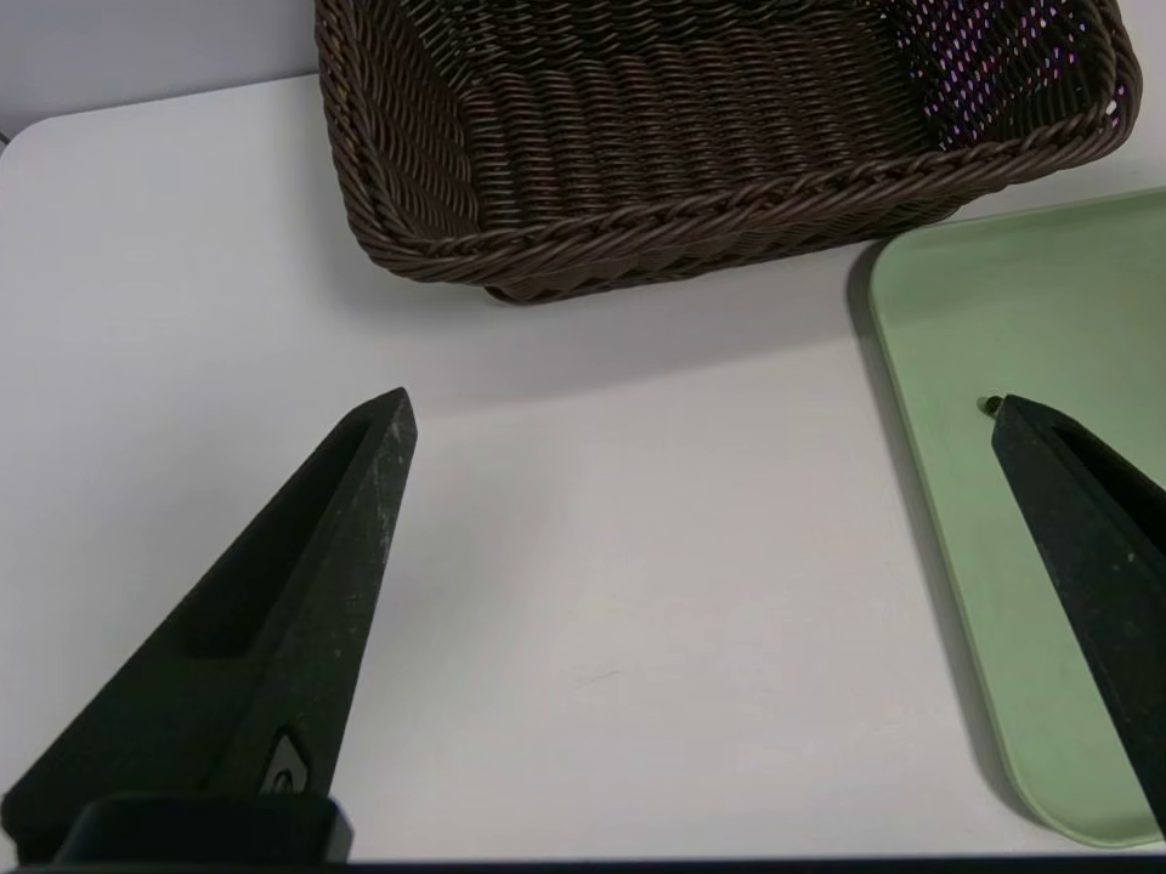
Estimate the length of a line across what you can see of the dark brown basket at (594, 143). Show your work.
Physical size ~ 28.4 cm
Edge pixels: (333, 151), (1110, 151)
Size in pixels = 1110 - 333 = 777 px
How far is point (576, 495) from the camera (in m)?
0.345
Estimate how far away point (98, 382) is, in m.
0.372
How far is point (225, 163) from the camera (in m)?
0.411
